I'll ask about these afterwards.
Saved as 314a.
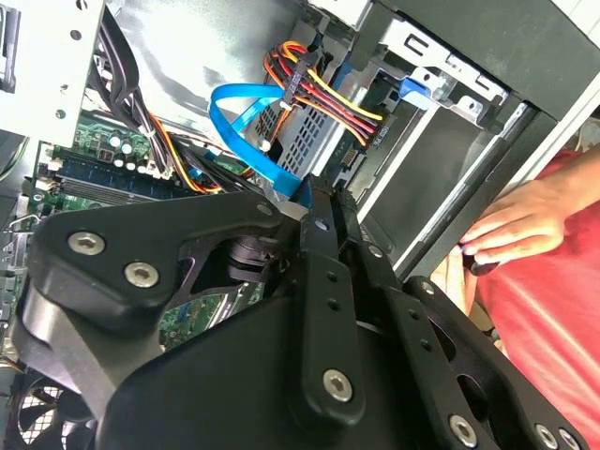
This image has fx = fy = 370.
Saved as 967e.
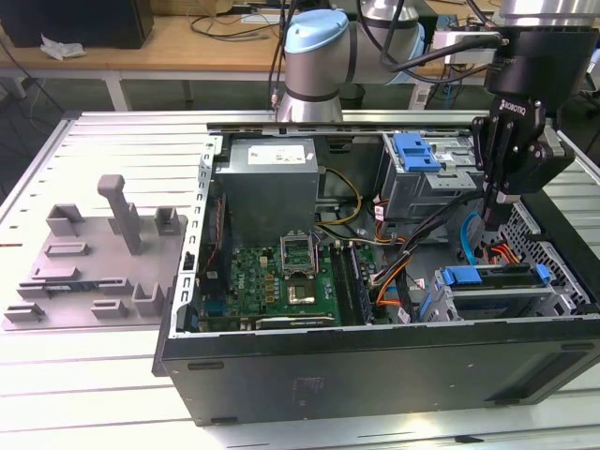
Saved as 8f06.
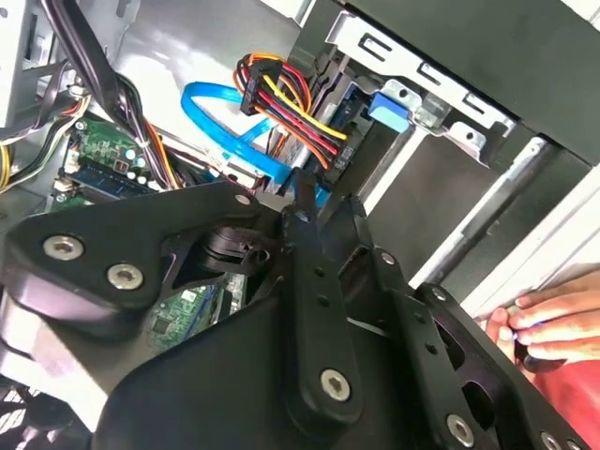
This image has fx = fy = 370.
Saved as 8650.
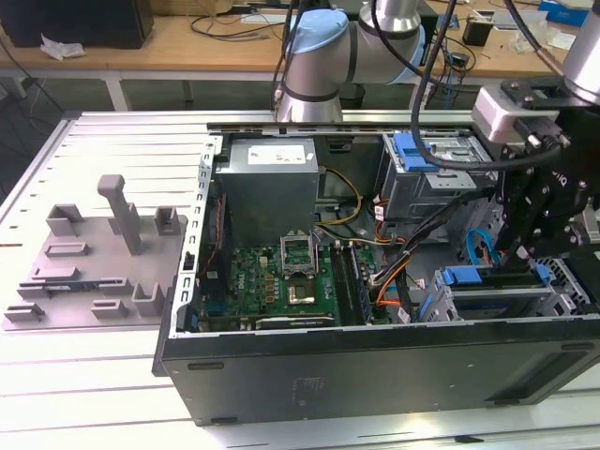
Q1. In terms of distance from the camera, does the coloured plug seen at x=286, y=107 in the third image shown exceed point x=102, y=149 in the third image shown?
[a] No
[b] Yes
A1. [a]

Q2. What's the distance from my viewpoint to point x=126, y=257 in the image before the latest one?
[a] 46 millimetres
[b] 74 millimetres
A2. [b]

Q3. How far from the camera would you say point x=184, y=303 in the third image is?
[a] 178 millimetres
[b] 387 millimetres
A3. [b]

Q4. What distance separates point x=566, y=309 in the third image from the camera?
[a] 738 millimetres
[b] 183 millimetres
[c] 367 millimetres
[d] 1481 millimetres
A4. [c]

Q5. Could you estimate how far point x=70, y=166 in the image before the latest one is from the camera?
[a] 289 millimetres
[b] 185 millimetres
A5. [a]

